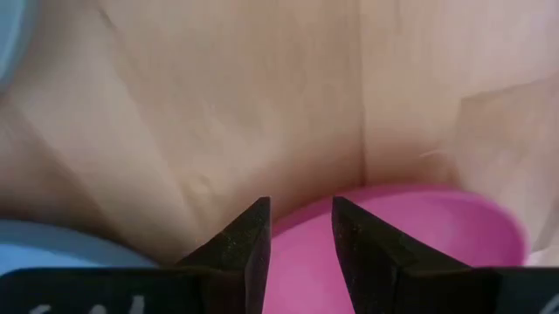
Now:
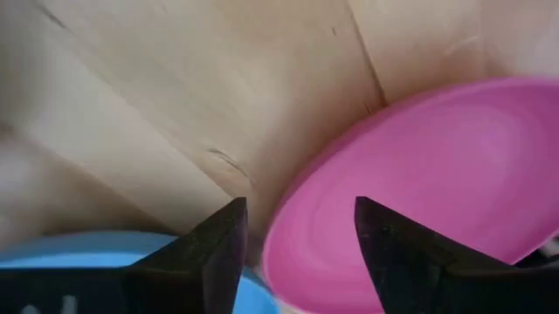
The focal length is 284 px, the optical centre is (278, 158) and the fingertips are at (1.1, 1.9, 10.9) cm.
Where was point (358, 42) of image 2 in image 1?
[360, 119]
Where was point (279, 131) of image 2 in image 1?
[267, 177]
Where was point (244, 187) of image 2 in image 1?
[214, 220]
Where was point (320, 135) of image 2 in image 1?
[299, 195]
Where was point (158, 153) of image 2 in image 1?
[148, 167]
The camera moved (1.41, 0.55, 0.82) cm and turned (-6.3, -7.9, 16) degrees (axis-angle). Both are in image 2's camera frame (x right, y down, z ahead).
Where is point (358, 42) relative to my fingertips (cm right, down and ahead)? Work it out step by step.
Match in image 1: (360, 119)
Lens distortion: small
Corrected for the turn = (360, 119) rotated by (6.3, 7.9, -16) degrees = (387, 56)
Disparity in x = 387 - 358 = 29 px
Pixels from centre = 387 - 278 = 109 px
Depth = (focal length * move right - pixels from centre * move ahead) / disparity = (284 * 1.41 - 109 * 0.82) / 29 = (400.44 - 89.38) / 29 = 311.06 / 29 = 10.7 cm
Right of the camera = (x - centre x) * depth / focal length = (358 - 278) * 10.7 / 284 = 3.0 cm
Down from the camera = (y - centre y) * depth / focal length = (42 - 158) * 10.7 / 284 = -4.4 cm
From the fingertips = (right, down, depth) - fingertips = (3.0, -4.4, 10.7) - (1.1, 1.9, 10.9) = (1.9, -6.3, -0.2) cm
Between the fingers? no
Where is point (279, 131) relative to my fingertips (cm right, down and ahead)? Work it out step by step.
Match in image 1: (267, 177)
Lens distortion: small
Corrected for the turn = (267, 177) rotated by (6.3, 7.9, -16) degrees = (307, 143)
Disparity in x = 307 - 279 = 28 px
Pixels from centre = 307 - 278 = 29 px
Depth = (focal length * move right - pixels from centre * move ahead) / disparity = (284 * 1.41 - 29 * 0.82) / 28 = (400.44 - 23.78) / 28 = 376.66 / 28 = 13.5 cm
Right of the camera = (x - centre x) * depth / focal length = (279 - 278) * 13.5 / 284 = 0.0 cm
Down from the camera = (y - centre y) * depth / focal length = (131 - 158) * 13.5 / 284 = -1.3 cm
From the fingertips = (right, down, depth) - fingertips = (0.0, -1.3, 13.5) - (1.1, 1.9, 10.9) = (-1.1, -3.2, 2.6) cm
Between the fingers? no
